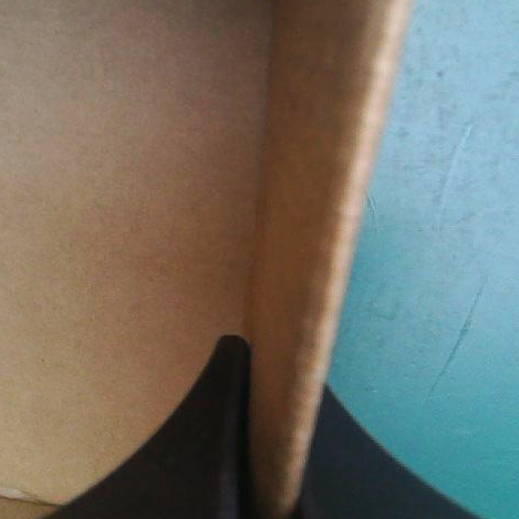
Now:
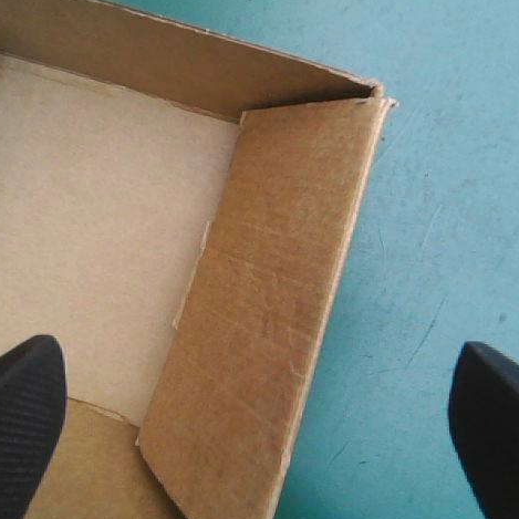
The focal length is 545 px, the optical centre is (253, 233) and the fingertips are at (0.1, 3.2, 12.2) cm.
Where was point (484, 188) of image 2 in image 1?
out of view
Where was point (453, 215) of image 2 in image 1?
[491, 141]
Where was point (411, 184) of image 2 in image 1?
[415, 93]
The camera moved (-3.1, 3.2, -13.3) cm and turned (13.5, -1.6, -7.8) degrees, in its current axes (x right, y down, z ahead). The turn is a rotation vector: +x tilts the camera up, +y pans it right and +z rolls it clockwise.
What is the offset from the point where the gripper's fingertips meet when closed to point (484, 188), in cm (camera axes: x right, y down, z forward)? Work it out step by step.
In image 1: out of view, so can't triangulate
Depth by eye ≈ 30.4 cm
Right of the camera = (x − centre x) × depth ÷ focal length = (484 − 253) × 30.4 ÷ 545 = 12.9 cm
Down from the camera = (y − centre y) × depth ÷ focal length = (188 − 233) × 30.4 ÷ 545 = -2.5 cm
Offset = (right, down, depth) − fingertips = (12.9, -2.5, 30.4) − (0.1, 3.2, 12.2) = (12.8, -5.7, 18.2) cm
Between the fingers? no
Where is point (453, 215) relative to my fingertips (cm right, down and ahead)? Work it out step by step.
In image 1: (491, 141)
Lens distortion: small
Corrected for the turn = (491, 141) rotated by (-13.5, 1.6, 7.8) degrees = (510, 304)
Disparity in y = 304 − 215 = 89 px
Pixels from centre = 304 − 233 = 71 px
Depth = (focal length × move down − pixels from centre × move ahead) ÷ disparity = (545 × 3.2 − 71 × (-13.3)) ÷ 89 = (1744 − (-944.3)) ÷ 89 = 2688.3 ÷ 89 = 30.2 cm
Right of the camera = (x − centre x) × depth ÷ focal length = (453 − 253) × 30.2 ÷ 545 = 11.1 cm
Down from the camera = (y − centre y) × depth ÷ focal length = (215 − 233) × 30.2 ÷ 545 = -1.0 cm
Offset = (right, down, depth) − fingertips = (11.1, -1.0, 30.2) − (0.1, 3.2, 12.2) = (11.0, -4.2, 18.0) cm
Between the fingers? no
